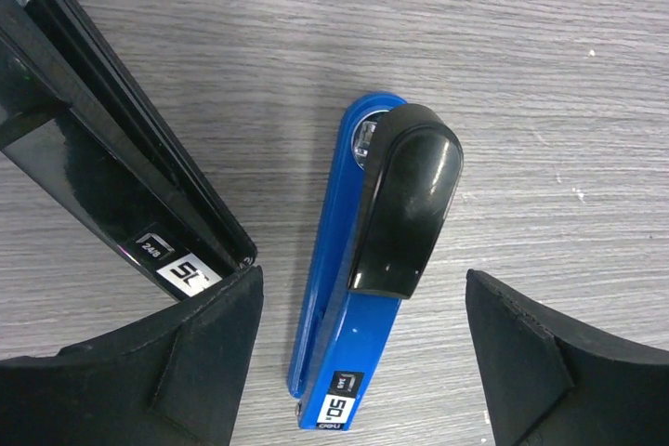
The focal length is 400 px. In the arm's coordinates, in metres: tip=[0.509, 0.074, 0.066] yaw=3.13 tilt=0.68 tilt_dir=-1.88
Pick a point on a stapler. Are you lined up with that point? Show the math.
Stapler: pixel (347, 325)
Spot straight below the gripper: (362, 273)
Offset right in the picture ≈ -0.006 m
Offset up in the picture ≈ -0.021 m
Picture right, in the arm's axes = (cos(yaw), sin(yaw)) = (cos(3.13), sin(3.13)) = (-1.000, 0.012)
Picture up, in the arm's axes = (-sin(yaw), cos(yaw)) = (-0.012, -1.000)
Move = offset right × picture right + offset up × picture up = -0.006 × (-1.000, 0.012) + (-0.021) × (-0.012, -1.000) = (0.006, 0.021) m
New position = tip + move = (0.509, 0.074) + (0.006, 0.021) = (0.515, 0.095) m
Distance to move = √(0.006² + 0.021²) = 0.022 m
Lined up (within 0.02 m)? 0.022 ≥ 0.02, so no
